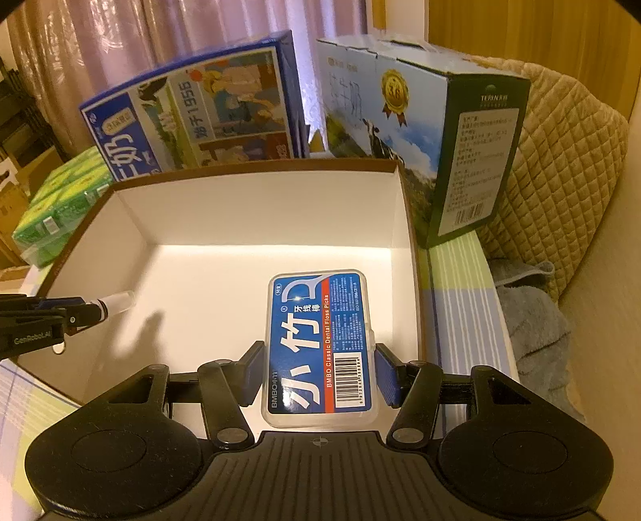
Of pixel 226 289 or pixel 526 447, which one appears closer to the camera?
pixel 526 447

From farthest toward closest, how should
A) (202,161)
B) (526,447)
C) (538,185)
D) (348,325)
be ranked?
(538,185) → (202,161) → (348,325) → (526,447)

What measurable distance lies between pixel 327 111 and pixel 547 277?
1.689ft

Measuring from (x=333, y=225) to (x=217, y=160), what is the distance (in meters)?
0.162

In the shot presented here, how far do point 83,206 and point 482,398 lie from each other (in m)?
0.516

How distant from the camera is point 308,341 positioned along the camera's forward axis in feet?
0.416

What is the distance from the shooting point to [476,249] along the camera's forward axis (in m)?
0.323

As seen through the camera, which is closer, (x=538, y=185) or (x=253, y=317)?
(x=253, y=317)

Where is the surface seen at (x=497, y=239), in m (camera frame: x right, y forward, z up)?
(0.339, 0.500, 0.073)

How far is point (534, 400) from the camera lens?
0.060 meters

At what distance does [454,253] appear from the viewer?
322 millimetres

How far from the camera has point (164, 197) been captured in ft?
0.992

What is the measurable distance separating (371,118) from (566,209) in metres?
0.434

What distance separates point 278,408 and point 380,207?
0.745ft

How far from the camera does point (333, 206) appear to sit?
295mm

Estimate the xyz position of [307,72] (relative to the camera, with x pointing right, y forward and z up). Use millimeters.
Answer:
(-40, 812, 666)

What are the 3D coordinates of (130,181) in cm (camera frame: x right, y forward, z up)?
(-22.1, 28.8, 11.2)

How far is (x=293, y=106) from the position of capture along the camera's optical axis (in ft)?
0.952

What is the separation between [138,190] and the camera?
0.295 metres

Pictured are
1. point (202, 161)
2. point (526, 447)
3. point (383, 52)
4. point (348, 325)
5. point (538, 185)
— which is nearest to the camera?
point (526, 447)

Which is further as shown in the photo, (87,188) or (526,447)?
(87,188)

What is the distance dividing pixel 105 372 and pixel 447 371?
0.359 metres

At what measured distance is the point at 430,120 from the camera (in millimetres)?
221
